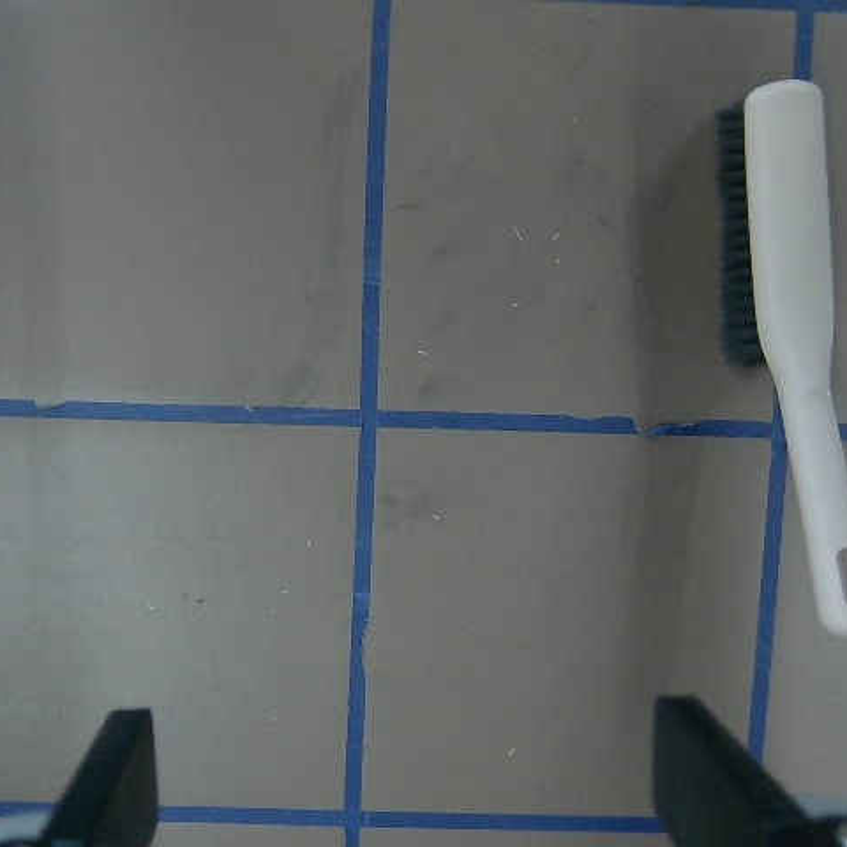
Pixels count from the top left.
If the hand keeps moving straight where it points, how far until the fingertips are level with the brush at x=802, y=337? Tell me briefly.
The along-axis distance from the fingertips to the brush at x=802, y=337 works out to 0.261m.

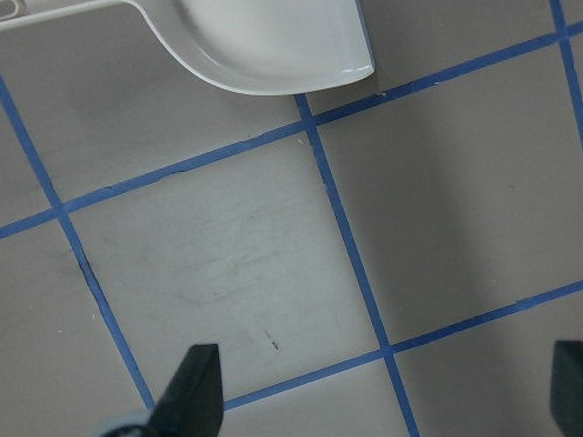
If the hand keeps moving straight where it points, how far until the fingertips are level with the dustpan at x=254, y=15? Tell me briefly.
The along-axis distance from the fingertips to the dustpan at x=254, y=15 works out to 0.345m.

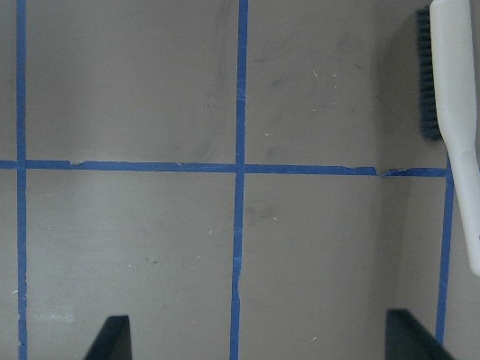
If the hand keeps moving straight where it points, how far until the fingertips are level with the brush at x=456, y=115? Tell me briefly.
The along-axis distance from the fingertips to the brush at x=456, y=115 works out to 0.264m.

